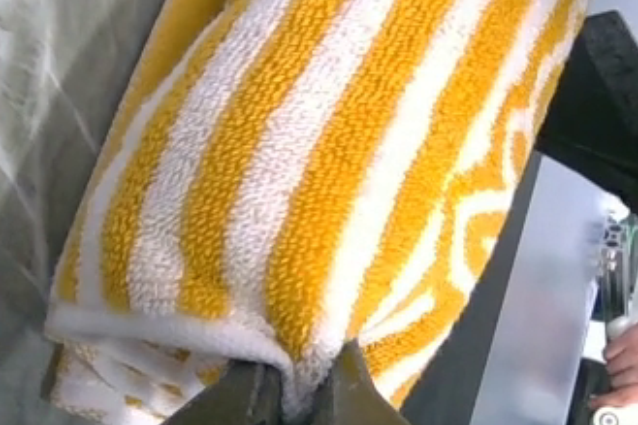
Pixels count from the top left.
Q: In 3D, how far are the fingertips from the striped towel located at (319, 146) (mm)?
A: 39 mm
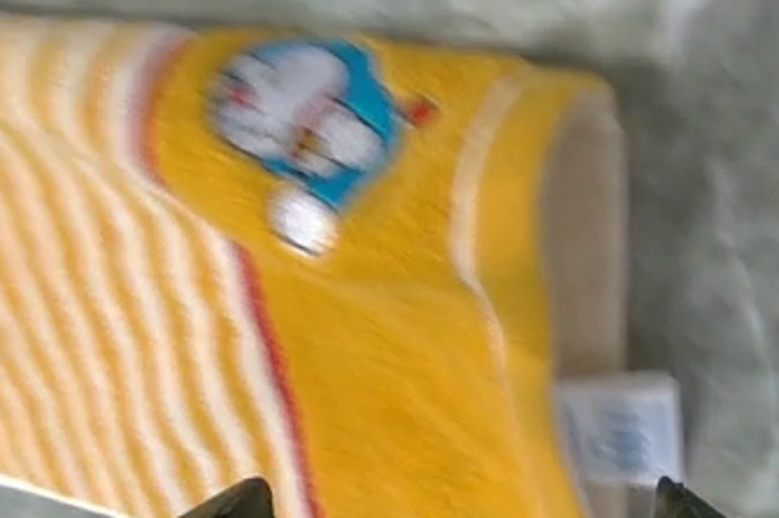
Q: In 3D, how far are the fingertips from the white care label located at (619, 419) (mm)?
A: 64 mm
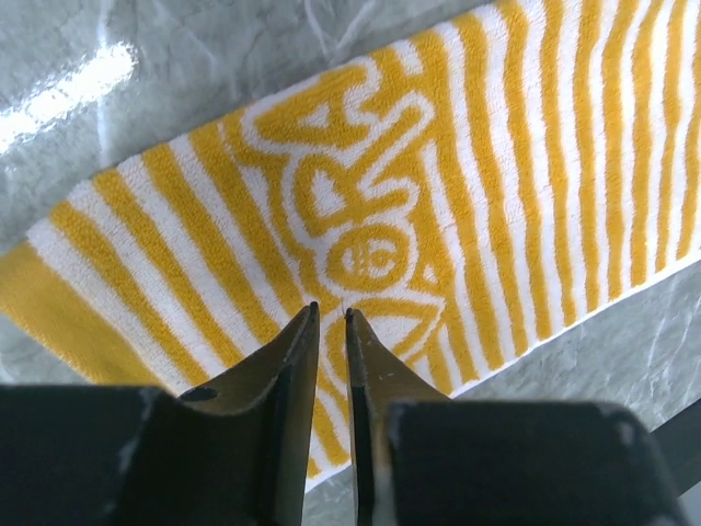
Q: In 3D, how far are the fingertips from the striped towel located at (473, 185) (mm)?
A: 83 mm
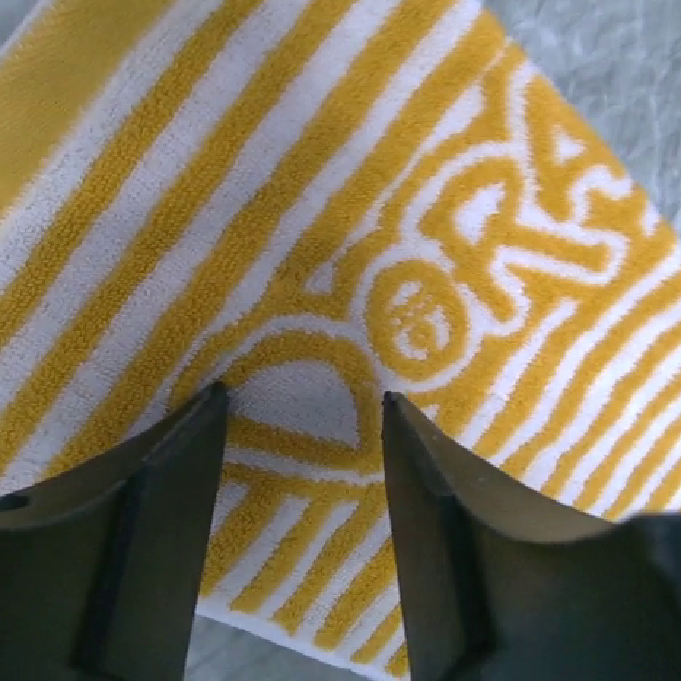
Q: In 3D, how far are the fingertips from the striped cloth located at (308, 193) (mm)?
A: 54 mm
